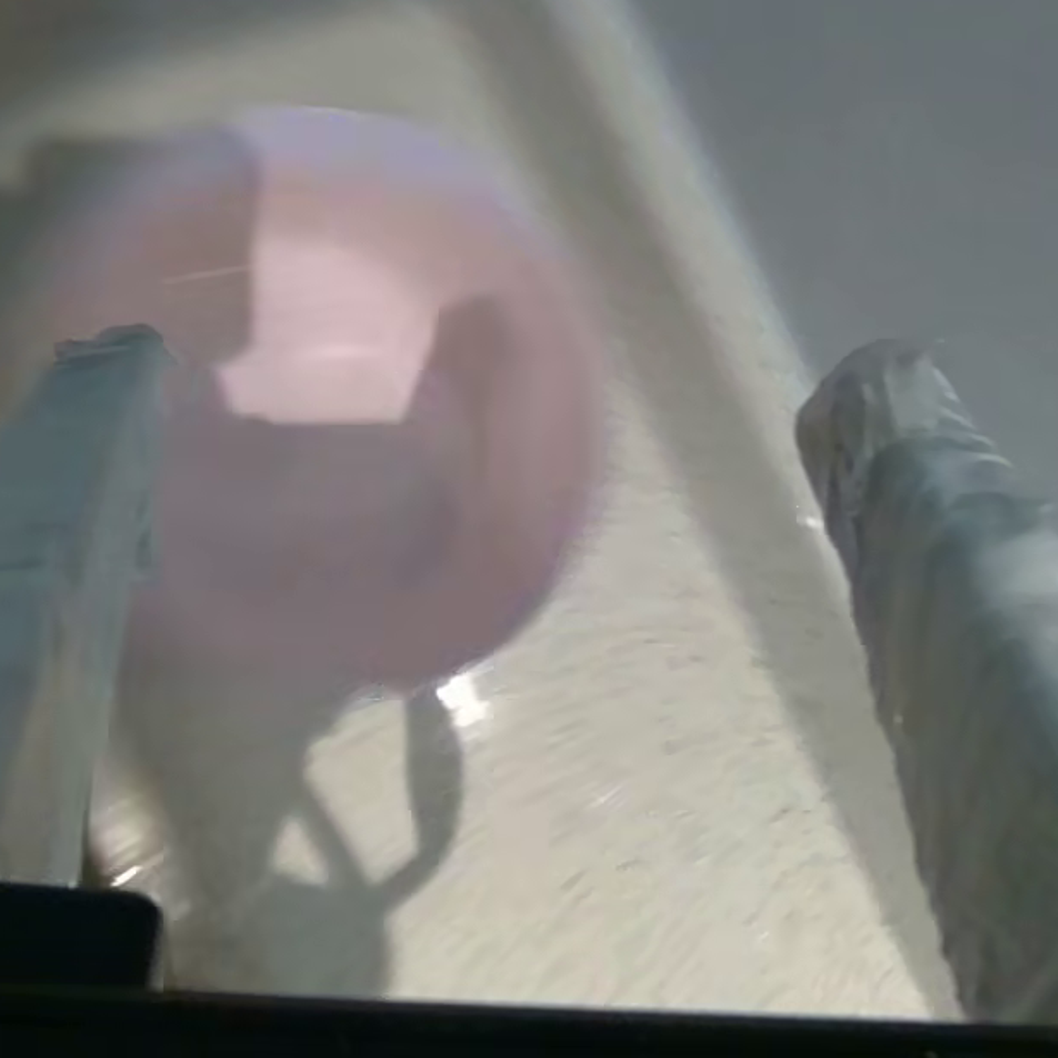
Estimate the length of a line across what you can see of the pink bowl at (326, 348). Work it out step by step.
Physical span ~ 14.5 cm
Endpoints: (267, 110), (410, 683)
Span in the image = sqrt((410 - 267)**2 + (683 - 110)**2) = 591 px
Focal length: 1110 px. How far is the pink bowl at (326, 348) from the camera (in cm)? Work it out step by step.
Depth = focal length * physical span / span in the image = 1110 * 14.5 / 591 = 27.2 cm
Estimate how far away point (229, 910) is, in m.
0.246
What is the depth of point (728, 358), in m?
0.277
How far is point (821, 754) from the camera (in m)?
0.291
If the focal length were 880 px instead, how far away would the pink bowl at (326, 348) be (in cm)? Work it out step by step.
Depth = focal length * physical span / span in the image = 880 * 14.5 / 591 = 21.6 cm
